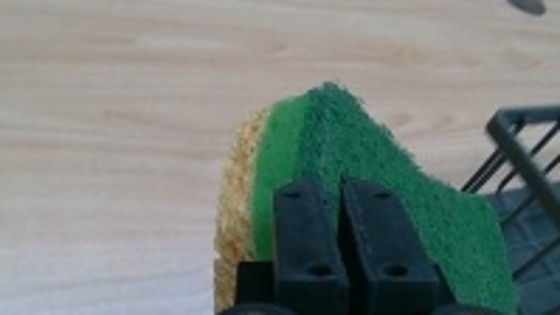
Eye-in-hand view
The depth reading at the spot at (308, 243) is 3.3 inches.
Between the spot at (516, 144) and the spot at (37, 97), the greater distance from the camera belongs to the spot at (37, 97).
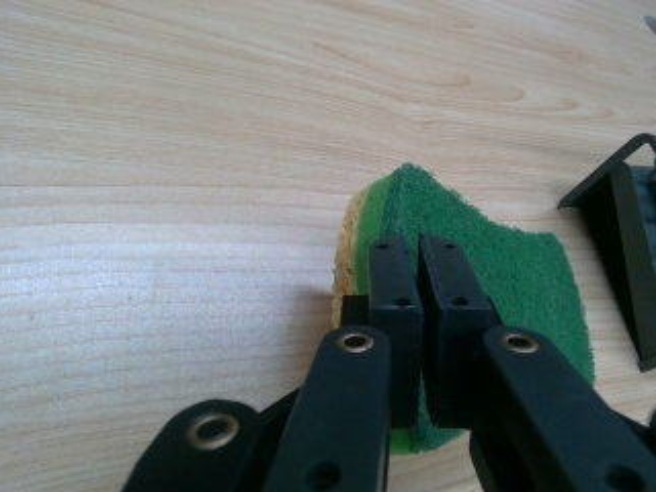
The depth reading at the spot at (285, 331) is 6.2 inches.
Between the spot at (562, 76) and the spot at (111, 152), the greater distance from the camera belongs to the spot at (562, 76).
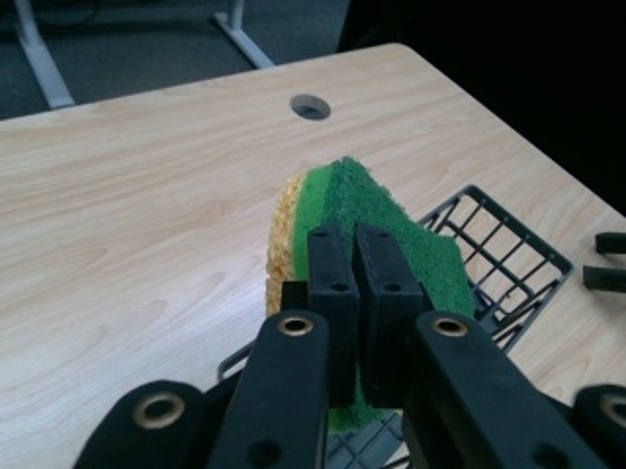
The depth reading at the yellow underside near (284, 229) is 5.2 inches.
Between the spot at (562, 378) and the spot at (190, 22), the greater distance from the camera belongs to the spot at (190, 22).
